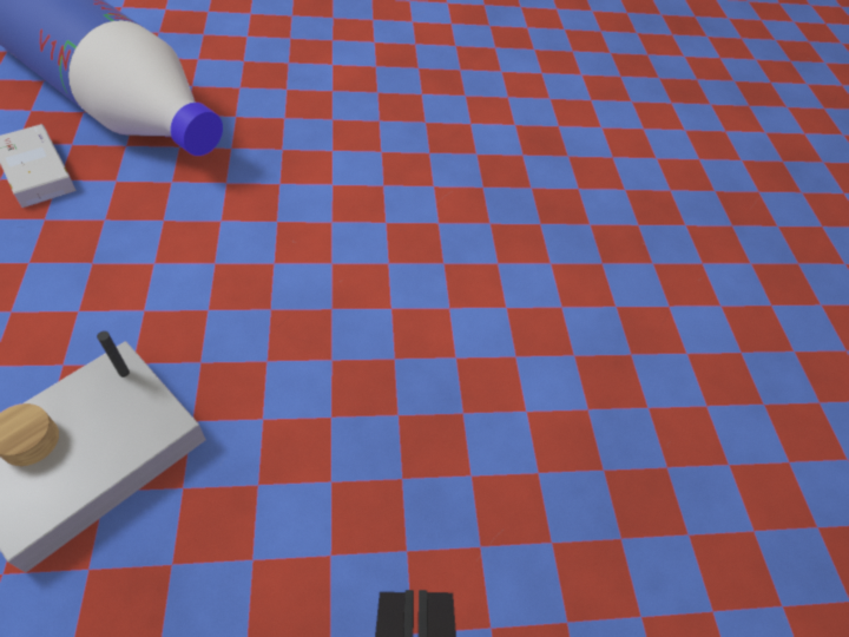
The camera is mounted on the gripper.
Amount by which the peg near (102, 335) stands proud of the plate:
1.3in
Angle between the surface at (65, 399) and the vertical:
90 degrees
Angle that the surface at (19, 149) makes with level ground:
0 degrees
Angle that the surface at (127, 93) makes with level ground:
56 degrees
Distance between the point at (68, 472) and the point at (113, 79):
9.6in
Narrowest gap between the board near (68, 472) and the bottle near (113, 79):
5.4in
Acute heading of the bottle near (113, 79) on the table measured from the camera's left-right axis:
40 degrees
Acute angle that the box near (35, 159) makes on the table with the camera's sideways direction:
56 degrees
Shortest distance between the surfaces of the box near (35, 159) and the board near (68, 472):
5.5in
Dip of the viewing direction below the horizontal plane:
54 degrees
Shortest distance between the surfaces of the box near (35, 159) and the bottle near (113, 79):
1.0in
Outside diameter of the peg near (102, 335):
0.2in
